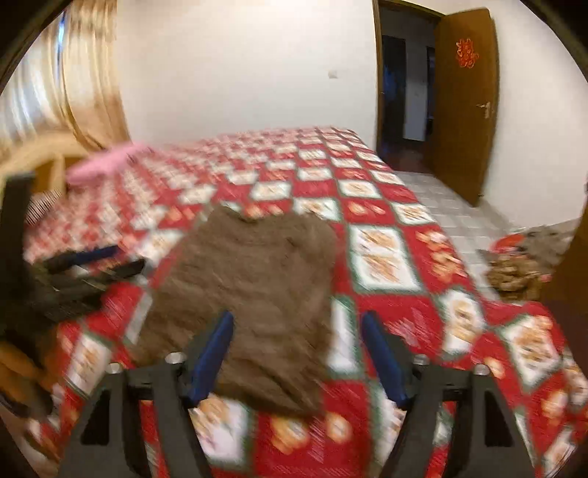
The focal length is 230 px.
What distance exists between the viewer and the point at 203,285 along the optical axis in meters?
0.256

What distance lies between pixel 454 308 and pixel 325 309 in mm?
163

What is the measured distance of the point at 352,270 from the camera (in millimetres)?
286

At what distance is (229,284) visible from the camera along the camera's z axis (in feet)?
0.853

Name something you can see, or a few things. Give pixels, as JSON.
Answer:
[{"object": "pink pillow", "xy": [107, 164]}, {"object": "tan curtain", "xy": [92, 77]}]

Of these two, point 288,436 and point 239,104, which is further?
point 239,104

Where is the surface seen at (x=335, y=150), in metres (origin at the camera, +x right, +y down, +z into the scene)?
(0.138, -0.360, 0.725)

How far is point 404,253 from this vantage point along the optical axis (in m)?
0.305

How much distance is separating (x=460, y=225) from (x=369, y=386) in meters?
1.727

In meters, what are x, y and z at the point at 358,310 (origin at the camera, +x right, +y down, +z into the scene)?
(0.068, 0.064, 0.238)

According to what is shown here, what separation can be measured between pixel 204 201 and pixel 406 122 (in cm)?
395.8

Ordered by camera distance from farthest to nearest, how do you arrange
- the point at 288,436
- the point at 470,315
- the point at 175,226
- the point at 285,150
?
the point at 285,150, the point at 175,226, the point at 470,315, the point at 288,436

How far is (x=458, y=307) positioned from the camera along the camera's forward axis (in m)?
0.221

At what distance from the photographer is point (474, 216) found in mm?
1490

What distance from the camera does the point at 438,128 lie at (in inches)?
73.53

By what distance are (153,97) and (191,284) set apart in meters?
2.248

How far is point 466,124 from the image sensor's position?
141.9cm

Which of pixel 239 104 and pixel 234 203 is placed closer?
pixel 234 203
